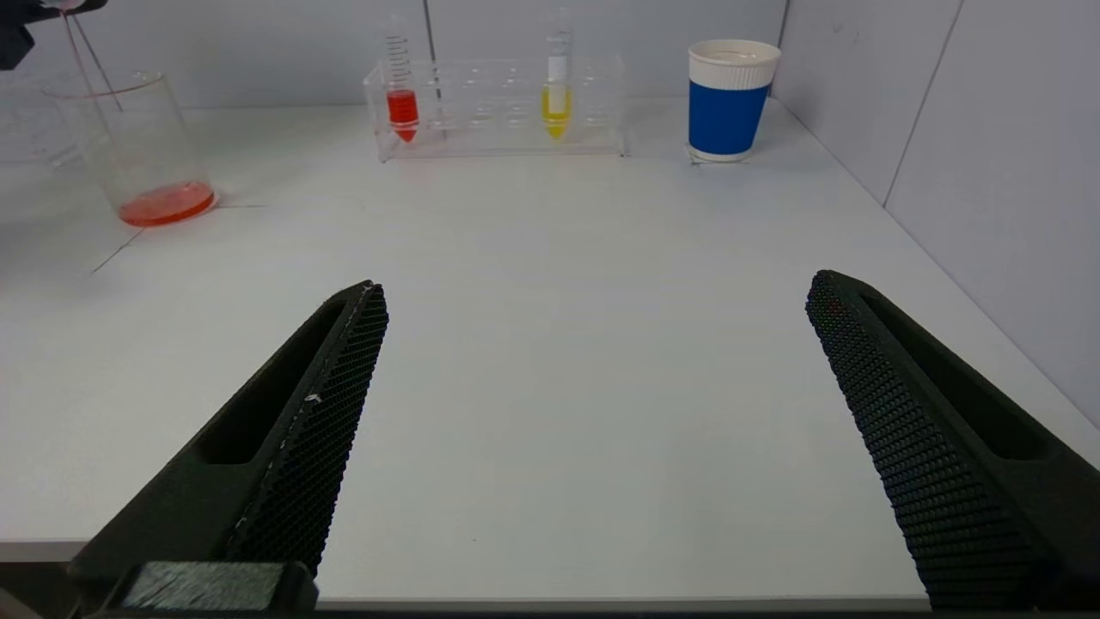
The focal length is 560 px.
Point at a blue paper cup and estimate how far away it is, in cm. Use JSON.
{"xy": [731, 65], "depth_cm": 45.4}
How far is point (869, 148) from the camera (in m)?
0.46
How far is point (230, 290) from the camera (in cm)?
37.6
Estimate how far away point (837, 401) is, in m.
0.28
